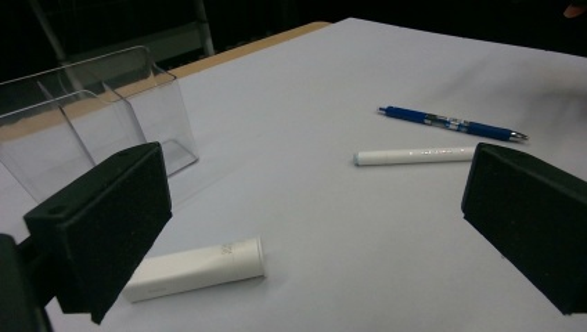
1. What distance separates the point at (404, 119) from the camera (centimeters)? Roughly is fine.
34cm
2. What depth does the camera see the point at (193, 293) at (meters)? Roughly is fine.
0.19m
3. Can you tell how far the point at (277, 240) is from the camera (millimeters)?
222mm
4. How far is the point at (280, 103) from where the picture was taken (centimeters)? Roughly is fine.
39cm
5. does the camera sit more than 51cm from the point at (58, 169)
no
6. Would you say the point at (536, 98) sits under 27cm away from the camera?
no
